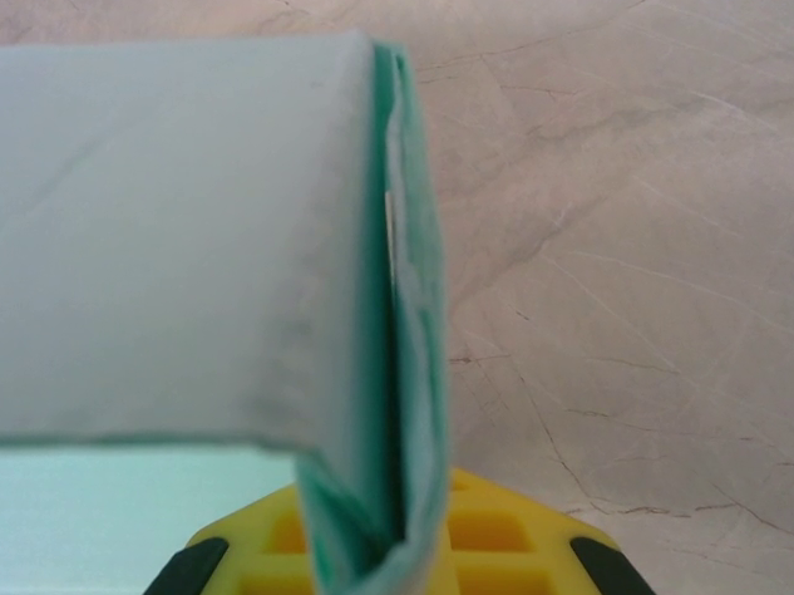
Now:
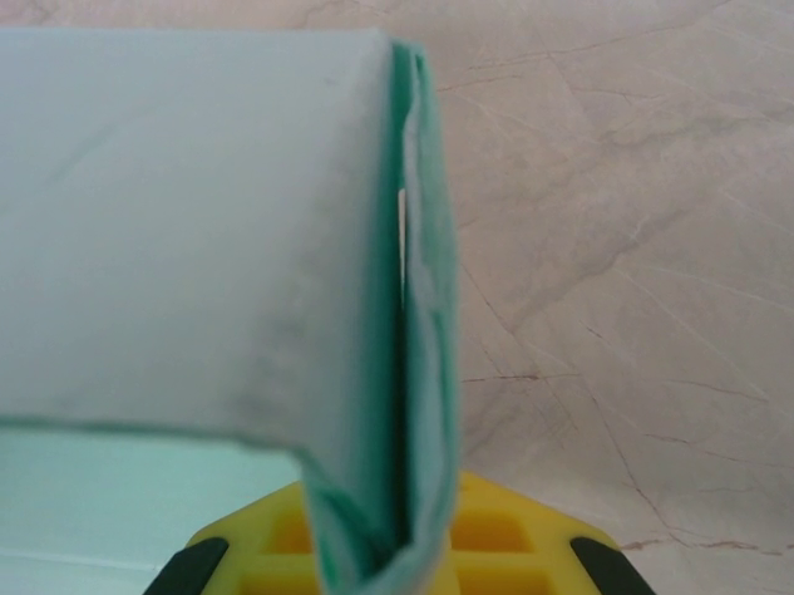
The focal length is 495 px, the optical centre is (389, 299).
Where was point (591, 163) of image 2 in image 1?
[519, 156]
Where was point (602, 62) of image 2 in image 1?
[529, 61]
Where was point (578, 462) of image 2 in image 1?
[508, 439]
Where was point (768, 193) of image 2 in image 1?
[678, 179]
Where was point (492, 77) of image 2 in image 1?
[429, 79]
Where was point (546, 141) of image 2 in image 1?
[478, 137]
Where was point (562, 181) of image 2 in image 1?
[493, 174]
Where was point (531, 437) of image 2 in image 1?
[464, 417]
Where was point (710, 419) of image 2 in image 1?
[627, 393]
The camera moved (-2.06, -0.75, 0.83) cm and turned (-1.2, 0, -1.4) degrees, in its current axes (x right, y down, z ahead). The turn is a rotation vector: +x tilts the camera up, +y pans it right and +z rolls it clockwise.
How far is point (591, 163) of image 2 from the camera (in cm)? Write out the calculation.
In image 1: (519, 156)
Lens distortion: small
Corrected for the turn = (519, 156) rotated by (1.2, 0, 1.4) degrees = (523, 148)
Parallax in x = 523 − 591 = -68 px
Pixels from centre = 523 − 389 = 134 px
Depth = (focal length × move right − pixels from centre × move ahead) ÷ parallax = (495 × (-2.06) − 134 × 0.83) ÷ (-68) = (-1019.7 − 111.22) ÷ (-68) = -1130.92 ÷ (-68) = 16.6 cm
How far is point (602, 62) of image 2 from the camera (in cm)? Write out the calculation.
In image 1: (529, 61)
Lens distortion: small
Corrected for the turn = (529, 61) rotated by (1.2, 0, 1.4) degrees = (536, 52)
Parallax in x = 536 − 602 = -66 px
Pixels from centre = 536 − 389 = 147 px
Depth = (focal length × move right − pixels from centre × move ahead) ÷ parallax = (495 × (-2.06) − 147 × 0.83) ÷ (-66) = (-1019.7 − 122.01) ÷ (-66) = -1141.71 ÷ (-66) = 17.3 cm
